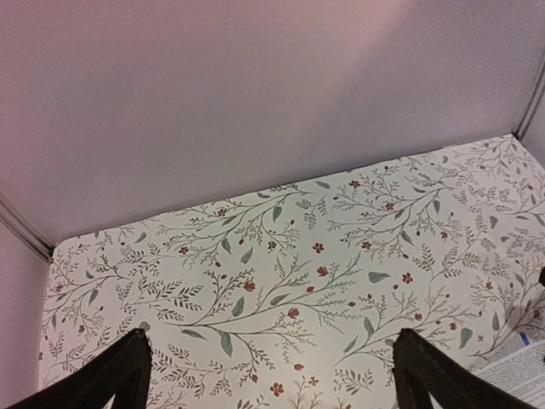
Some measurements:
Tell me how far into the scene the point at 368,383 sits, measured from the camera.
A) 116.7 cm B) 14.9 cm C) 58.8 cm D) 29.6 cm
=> D
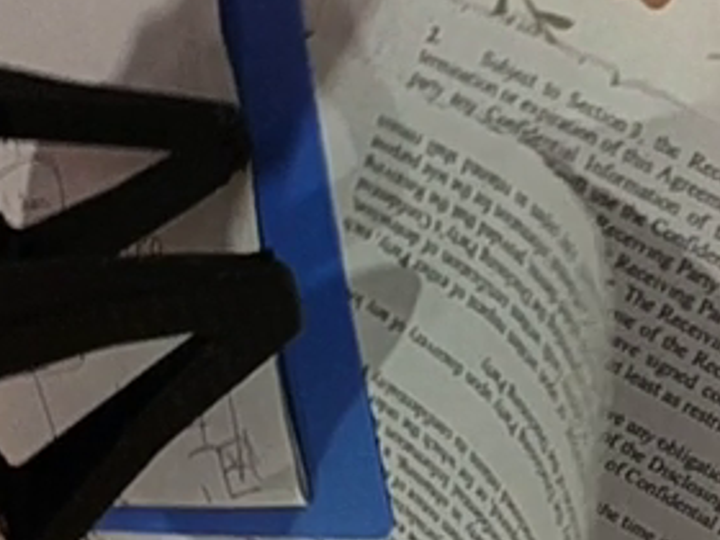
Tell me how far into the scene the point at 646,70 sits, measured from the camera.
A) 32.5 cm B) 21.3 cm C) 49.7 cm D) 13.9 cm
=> D
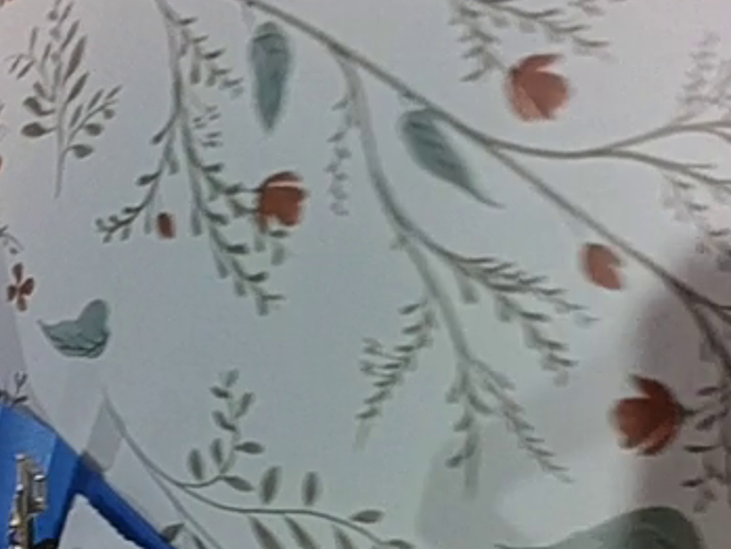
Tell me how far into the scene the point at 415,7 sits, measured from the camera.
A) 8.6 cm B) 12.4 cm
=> B
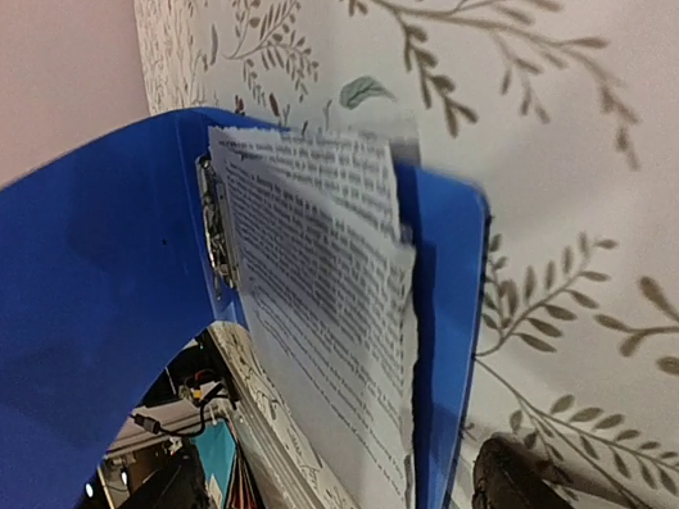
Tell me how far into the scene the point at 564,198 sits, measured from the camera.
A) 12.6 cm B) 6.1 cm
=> B
